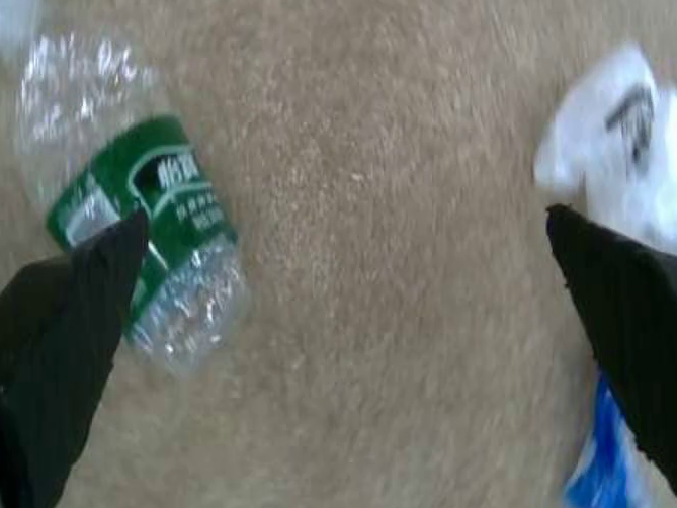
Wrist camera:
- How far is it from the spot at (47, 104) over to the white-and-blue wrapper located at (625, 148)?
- about 32.7 cm
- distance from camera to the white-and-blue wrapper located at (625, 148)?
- about 29.2 cm
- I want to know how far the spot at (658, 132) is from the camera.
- about 28.1 cm
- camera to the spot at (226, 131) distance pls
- about 26.9 cm
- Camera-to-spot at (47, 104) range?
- about 25.2 cm
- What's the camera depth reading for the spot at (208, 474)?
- about 24.2 cm
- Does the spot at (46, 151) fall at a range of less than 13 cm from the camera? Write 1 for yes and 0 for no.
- 0
